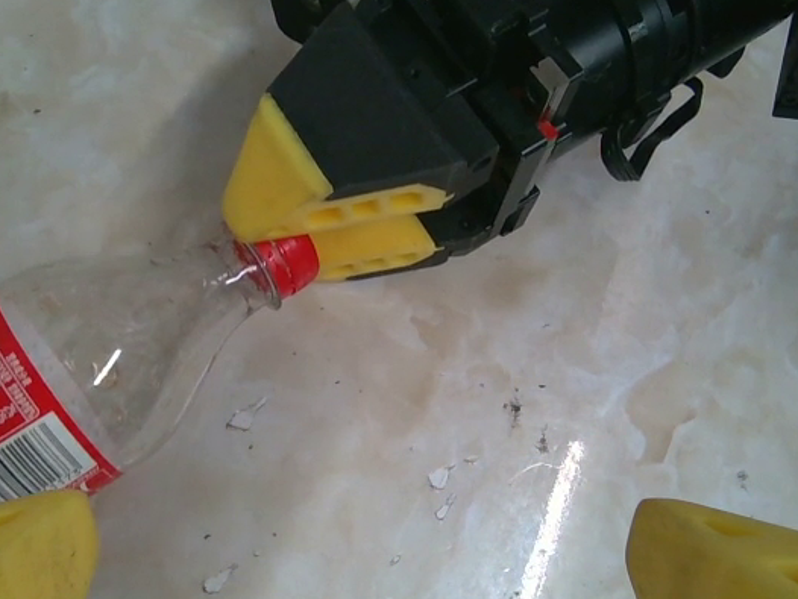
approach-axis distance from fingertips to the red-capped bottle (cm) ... 5.1
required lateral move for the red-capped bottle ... left
